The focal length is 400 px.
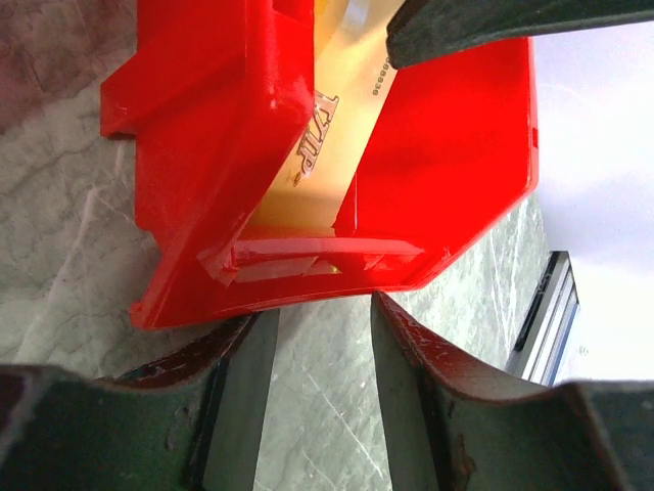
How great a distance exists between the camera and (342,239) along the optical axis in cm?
11.7

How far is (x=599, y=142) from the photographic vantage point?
0.369 metres

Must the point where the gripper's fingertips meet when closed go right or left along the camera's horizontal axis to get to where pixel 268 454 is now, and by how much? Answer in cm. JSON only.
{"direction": "left", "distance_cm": 2.3}

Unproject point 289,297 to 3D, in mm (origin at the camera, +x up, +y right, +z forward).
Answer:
(-14, -10, 116)

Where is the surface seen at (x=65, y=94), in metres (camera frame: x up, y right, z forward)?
(0.041, -0.069, 0.105)

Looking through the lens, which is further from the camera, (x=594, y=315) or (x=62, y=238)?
(x=594, y=315)

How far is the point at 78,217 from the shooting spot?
107mm

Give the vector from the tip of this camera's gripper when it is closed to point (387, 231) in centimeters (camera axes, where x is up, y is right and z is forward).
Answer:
(2.6, 2.4, 1.6)

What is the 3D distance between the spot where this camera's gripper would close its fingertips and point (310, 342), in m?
0.030

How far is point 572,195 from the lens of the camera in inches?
16.35

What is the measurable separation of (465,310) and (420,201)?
0.144m

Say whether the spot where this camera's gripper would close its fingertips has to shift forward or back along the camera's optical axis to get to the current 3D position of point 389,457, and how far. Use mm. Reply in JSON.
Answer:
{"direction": "back", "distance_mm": 54}

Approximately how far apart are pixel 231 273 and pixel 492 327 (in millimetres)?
266

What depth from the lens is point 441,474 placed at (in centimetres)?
6.0

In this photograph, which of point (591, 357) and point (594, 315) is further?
point (591, 357)

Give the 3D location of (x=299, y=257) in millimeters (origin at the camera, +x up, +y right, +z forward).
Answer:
(-2, -7, 108)

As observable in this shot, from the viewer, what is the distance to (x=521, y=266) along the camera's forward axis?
358mm

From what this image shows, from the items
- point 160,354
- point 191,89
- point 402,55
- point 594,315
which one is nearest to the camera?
point 191,89

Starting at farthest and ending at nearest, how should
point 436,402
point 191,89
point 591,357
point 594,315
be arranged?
1. point 591,357
2. point 594,315
3. point 191,89
4. point 436,402

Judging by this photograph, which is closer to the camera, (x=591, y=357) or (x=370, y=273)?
(x=370, y=273)

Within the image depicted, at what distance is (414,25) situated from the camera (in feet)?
0.309

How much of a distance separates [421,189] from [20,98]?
128mm

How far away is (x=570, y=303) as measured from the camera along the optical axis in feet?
1.542

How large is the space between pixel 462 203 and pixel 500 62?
50 millimetres

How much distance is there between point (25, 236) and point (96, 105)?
0.132 ft

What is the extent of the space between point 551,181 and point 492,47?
0.328 metres

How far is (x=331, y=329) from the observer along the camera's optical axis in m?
0.178
